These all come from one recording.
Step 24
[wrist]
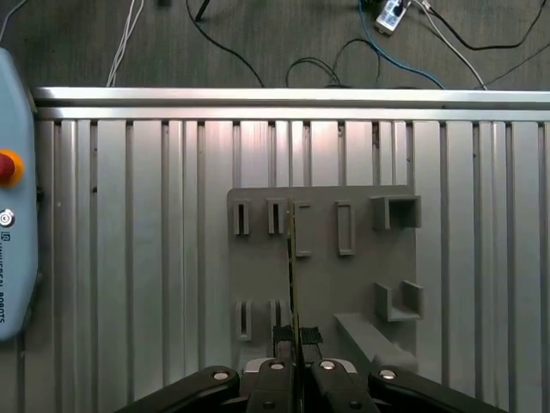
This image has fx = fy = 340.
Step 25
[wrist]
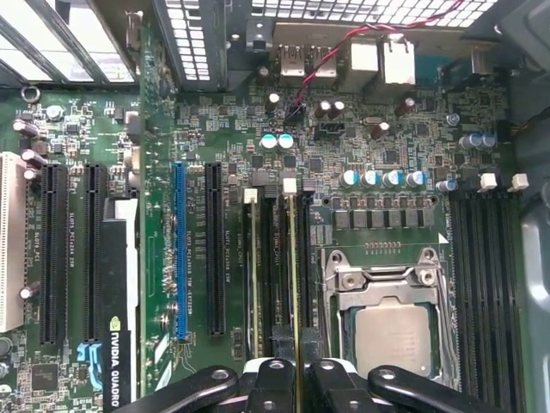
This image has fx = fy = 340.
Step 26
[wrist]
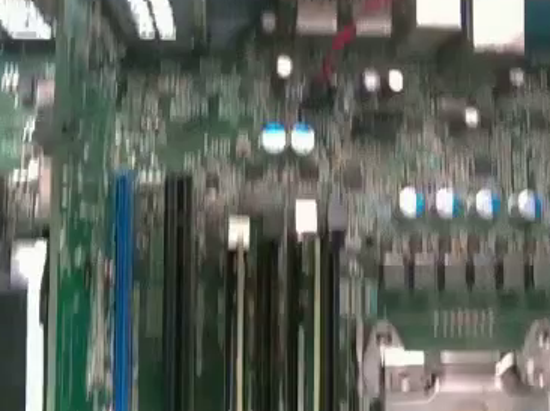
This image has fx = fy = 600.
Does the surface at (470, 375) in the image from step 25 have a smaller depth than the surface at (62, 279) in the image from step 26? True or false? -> False.
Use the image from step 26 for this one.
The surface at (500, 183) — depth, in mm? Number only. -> 206
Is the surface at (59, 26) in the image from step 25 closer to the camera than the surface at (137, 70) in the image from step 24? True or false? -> True.
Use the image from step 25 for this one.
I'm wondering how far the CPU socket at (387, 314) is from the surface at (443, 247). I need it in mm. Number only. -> 54
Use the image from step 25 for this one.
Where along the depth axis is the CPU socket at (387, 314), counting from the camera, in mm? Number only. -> 188
